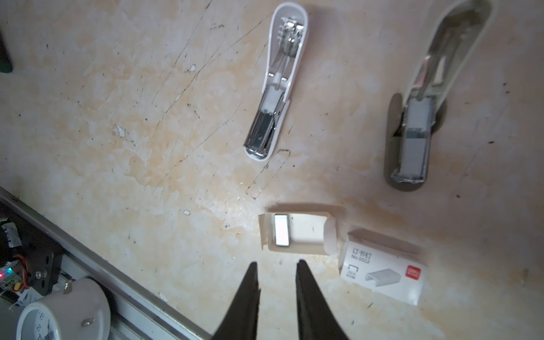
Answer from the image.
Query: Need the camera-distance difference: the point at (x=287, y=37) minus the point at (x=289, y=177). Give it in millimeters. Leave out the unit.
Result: -29
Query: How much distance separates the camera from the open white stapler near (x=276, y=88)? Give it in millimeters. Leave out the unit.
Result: 158
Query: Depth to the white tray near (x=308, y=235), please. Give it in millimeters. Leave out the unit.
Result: 167
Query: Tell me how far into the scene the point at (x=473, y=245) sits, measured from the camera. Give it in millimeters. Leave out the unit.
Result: 139
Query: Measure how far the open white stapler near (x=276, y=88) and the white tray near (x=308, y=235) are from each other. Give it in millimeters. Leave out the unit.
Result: 121
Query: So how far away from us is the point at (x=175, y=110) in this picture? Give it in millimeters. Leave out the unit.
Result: 206
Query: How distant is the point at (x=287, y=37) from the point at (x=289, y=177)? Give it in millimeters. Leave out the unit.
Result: 106
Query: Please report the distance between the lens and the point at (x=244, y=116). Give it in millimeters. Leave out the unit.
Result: 184
